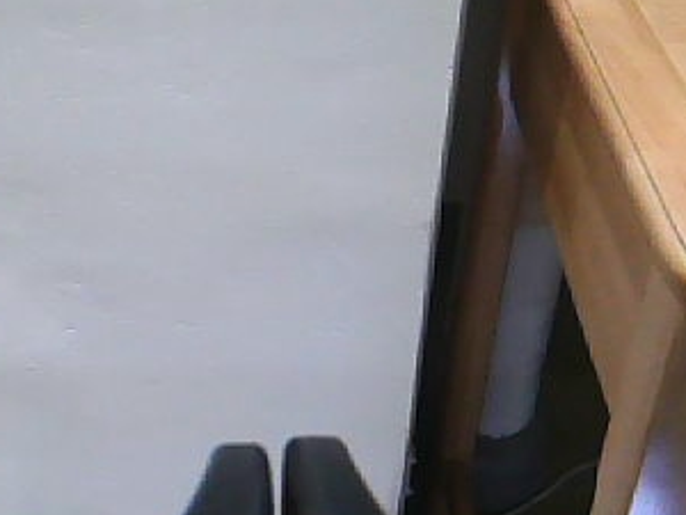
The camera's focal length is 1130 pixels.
Prompt: Estimate the camera's range to the spot at pixel <396, 273>. Give it in inches.
Response: about 32.9 in

Prompt: Estimate the camera's range to the spot at pixel <280, 40>. Give it in inches.
Response: about 28.5 in

Prompt: Estimate the camera's range to the spot at pixel <218, 387>. Give it in inches.
Response: about 35.4 in

Prompt: Estimate the camera's range to the spot at pixel <78, 449>. Give it in inches.
Response: about 36.9 in

Prompt: Estimate the camera's range to the spot at pixel <506, 493>. Give it in inches.
Response: about 51.8 in

Prompt: Estimate the camera's range to the spot at pixel <28, 230>. Give it in inches.
Response: about 31.7 in

